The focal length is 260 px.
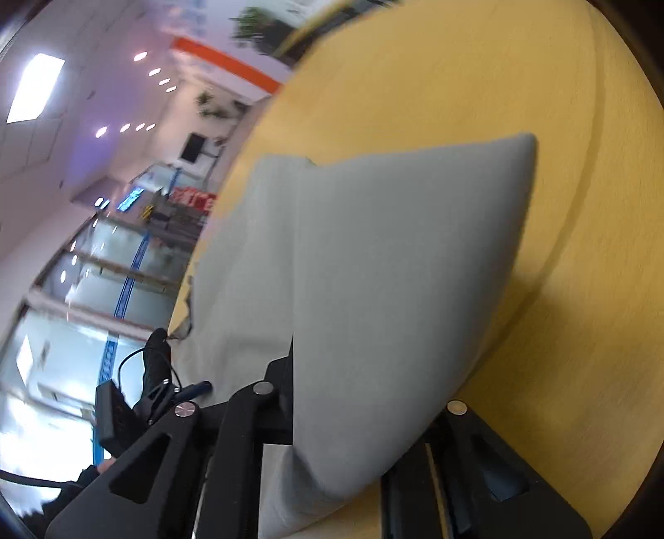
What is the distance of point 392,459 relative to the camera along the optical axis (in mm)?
57

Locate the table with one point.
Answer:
(560, 331)

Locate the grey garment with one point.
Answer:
(394, 290)

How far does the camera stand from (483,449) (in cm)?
5.3

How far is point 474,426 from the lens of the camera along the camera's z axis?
61mm

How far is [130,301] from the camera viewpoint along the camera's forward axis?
6.908 feet

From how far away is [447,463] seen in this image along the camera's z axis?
55 mm

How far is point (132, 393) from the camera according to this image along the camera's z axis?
1.423 meters
